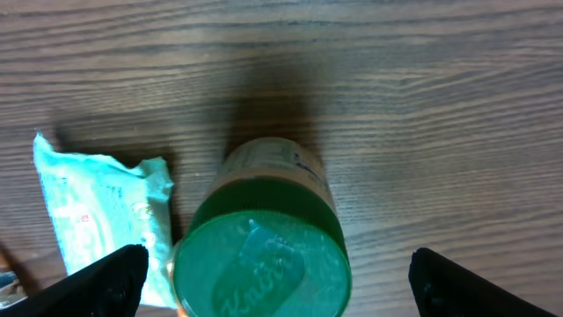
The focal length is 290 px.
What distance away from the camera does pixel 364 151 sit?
0.170 m

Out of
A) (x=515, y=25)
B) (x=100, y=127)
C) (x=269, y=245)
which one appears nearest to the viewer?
(x=269, y=245)

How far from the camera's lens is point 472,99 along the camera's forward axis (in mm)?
158

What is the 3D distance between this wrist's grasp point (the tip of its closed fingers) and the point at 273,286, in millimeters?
11

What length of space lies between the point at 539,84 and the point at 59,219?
281 millimetres

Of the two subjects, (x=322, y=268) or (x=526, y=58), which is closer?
(x=322, y=268)

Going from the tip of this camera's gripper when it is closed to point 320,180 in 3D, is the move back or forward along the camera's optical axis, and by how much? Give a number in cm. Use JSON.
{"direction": "forward", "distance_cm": 4.0}

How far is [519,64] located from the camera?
150mm

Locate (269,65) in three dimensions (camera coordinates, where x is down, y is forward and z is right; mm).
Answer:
(-50, 155, -5)

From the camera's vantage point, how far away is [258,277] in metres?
0.099

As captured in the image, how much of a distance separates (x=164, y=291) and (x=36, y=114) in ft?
0.443

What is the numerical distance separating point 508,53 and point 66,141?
25.7 centimetres

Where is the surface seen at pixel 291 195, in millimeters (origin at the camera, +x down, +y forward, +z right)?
(13, 102, 4)

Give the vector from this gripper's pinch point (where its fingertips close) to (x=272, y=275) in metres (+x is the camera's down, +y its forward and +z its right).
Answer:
(0.006, 0.003, -0.002)

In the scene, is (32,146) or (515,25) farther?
(32,146)

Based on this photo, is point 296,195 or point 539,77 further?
point 539,77

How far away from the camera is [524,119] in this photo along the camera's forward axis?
0.526 feet

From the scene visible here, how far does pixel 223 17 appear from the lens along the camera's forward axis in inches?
5.81

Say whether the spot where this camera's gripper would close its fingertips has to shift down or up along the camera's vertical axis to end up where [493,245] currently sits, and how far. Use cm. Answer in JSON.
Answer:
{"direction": "down", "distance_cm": 2.4}

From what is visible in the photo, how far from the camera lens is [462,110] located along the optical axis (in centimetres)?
16.0

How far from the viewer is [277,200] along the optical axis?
97 millimetres

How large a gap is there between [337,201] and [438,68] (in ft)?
0.312

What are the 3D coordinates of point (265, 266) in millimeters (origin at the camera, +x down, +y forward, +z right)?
(37, 97, -5)

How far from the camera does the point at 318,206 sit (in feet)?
0.340

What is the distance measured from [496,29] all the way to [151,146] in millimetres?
201

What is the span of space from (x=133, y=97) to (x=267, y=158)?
92mm

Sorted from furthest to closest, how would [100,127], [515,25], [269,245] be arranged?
[100,127] → [515,25] → [269,245]
